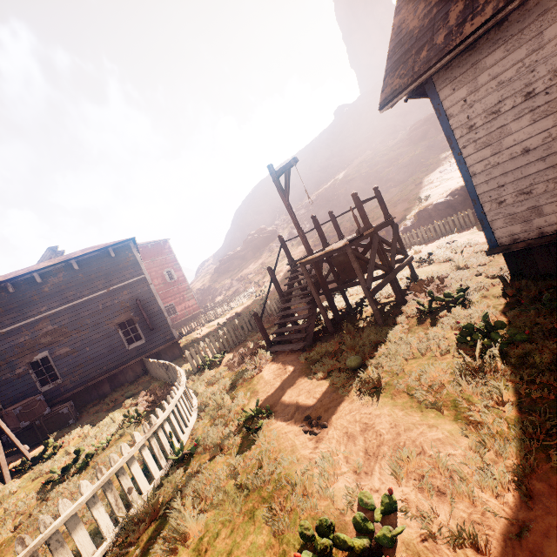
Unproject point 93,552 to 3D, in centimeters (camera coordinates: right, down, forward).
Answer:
(-253, 374, 380)

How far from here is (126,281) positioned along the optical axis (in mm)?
15242

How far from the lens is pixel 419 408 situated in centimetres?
393

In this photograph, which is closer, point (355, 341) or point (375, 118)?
point (355, 341)

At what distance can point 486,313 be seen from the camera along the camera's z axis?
194 inches

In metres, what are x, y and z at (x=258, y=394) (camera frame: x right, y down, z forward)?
(-0.49, 2.77, 6.64)

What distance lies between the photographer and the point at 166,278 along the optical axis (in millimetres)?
34500

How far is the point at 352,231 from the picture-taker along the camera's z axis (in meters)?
28.0

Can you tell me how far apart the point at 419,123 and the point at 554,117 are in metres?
46.8

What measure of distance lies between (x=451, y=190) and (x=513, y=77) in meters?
15.6

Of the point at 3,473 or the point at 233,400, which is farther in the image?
the point at 3,473

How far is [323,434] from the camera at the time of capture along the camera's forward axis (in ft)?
14.2

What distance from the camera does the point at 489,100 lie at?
17.7ft

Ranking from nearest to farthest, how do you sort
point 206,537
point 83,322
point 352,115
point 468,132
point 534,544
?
point 534,544
point 206,537
point 468,132
point 83,322
point 352,115

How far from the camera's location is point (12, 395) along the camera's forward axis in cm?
1288

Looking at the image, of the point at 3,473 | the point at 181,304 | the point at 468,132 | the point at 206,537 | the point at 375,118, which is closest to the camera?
the point at 206,537

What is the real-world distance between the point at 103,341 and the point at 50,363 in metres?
2.34

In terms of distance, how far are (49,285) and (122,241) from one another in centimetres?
399

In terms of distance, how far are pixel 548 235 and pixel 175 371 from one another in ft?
34.4

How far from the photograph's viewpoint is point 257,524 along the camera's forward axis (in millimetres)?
3299

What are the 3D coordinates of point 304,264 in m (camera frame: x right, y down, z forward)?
(0.76, -0.42, 8.21)

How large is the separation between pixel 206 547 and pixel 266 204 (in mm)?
71078

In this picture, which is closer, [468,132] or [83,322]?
[468,132]
